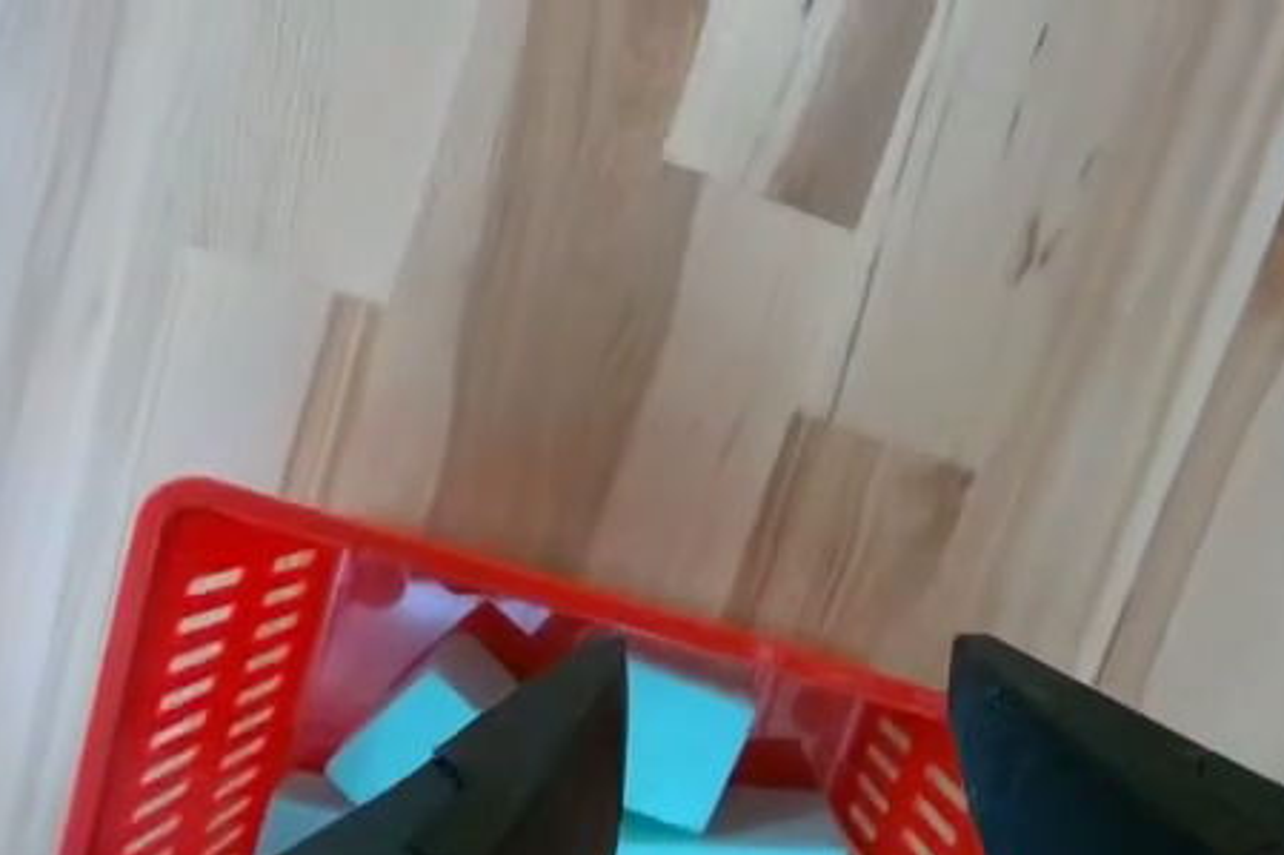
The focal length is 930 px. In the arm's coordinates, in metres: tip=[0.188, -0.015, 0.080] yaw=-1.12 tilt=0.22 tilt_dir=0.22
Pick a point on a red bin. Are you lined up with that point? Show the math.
Red bin: at (224, 659)
Spot straight below the gripper: (739, 552)
Gap right in the image ≈ -0.097 m
Gap up in the image ≈ -0.014 m
Image right, in the arm's axes = (cos(yaw), sin(yaw)) = (cos(-1.12), sin(-1.12)) = (0.436, -0.900)
Image up, in the arm's axes = (-sin(yaw), cos(yaw)) = (0.900, 0.436)
Move = gap right × image right + gap up × image up = -0.097 × (0.436, -0.900) + (-0.014) × (0.900, 0.436) = (-0.055, 0.081) m
Target = tip + move = (0.188, -0.015) + (-0.055, 0.081) = (0.133, 0.066) m
Distance to move = √((-0.055)² + 0.081²) = 0.098 m
Lined up (within 0.02 m)? 0.098 ≥ 0.02, so no
